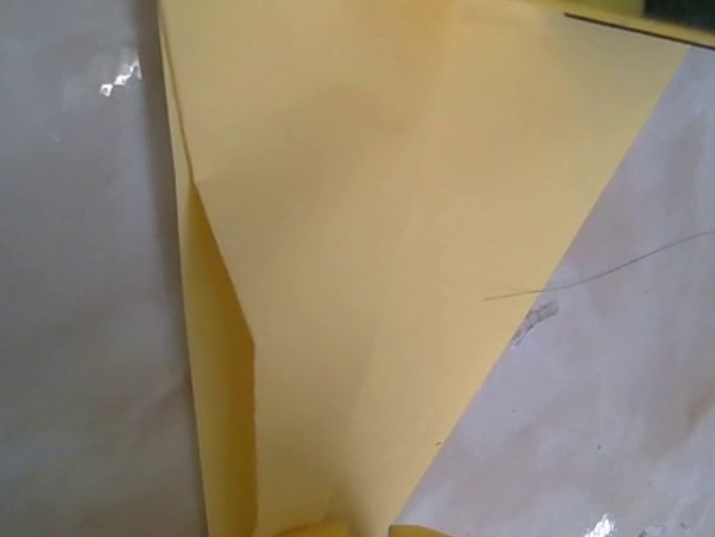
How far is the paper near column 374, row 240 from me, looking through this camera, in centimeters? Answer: I'd say 8.7 centimeters.
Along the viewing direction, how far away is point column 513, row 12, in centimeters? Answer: I'd estimate 9.3 centimeters.
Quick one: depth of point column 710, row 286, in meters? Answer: Maybe 0.136 meters.
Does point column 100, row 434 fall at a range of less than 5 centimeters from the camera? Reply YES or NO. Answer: NO
